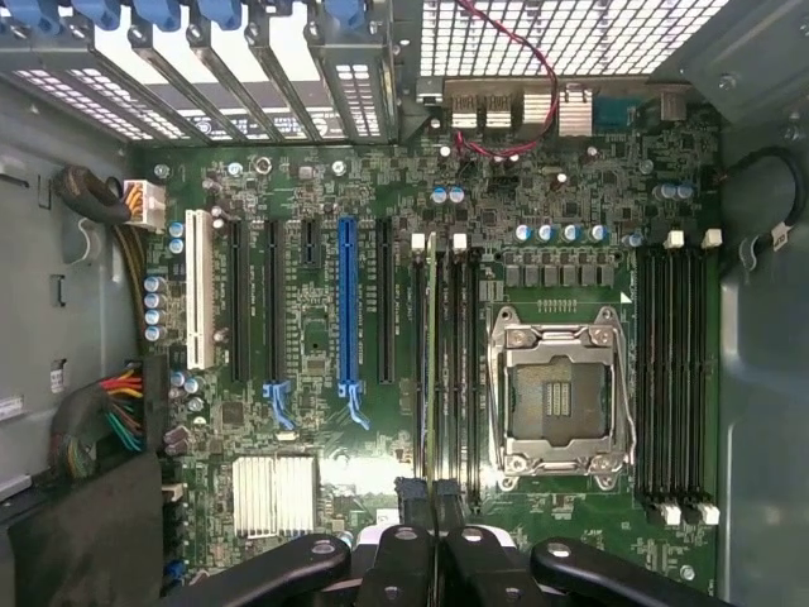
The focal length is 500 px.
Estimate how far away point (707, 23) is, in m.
0.194
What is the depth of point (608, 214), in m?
0.279
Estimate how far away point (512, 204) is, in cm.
28.0
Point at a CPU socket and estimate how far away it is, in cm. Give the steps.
Pixel: (560, 420)
Endpoints: (561, 324), (561, 474)
Span in pixels = 474 - 324 = 150 px
True span ~ 8.4 cm
Distance = focal length * true span / span in pixels = 500 * 8.4 / 150 = 28.0 cm
